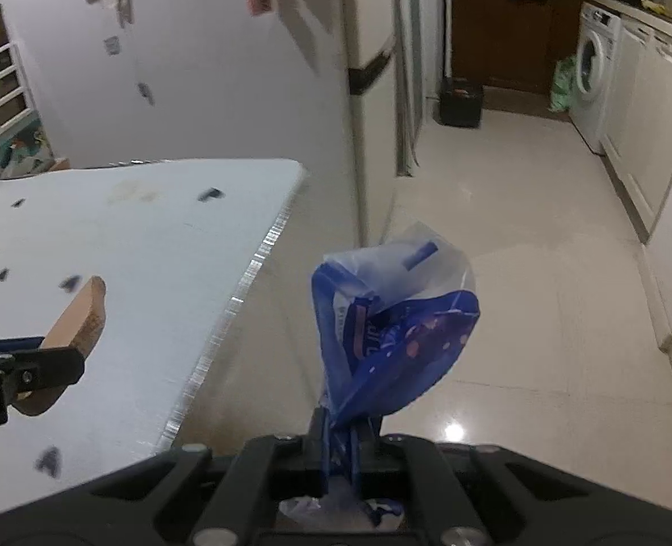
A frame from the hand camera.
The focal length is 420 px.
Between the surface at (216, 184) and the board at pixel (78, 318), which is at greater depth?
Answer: I'd go with the surface at (216, 184).
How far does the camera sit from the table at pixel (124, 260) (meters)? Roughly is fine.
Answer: Somewhere near 0.41 m.
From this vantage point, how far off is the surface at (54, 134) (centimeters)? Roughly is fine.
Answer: That's 124 cm.
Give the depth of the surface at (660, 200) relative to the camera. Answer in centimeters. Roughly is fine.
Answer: 122 cm.
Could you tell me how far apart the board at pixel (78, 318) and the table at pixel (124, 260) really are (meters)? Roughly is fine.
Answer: approx 0.24 m
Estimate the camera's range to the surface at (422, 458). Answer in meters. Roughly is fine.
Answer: It's about 0.08 m away.
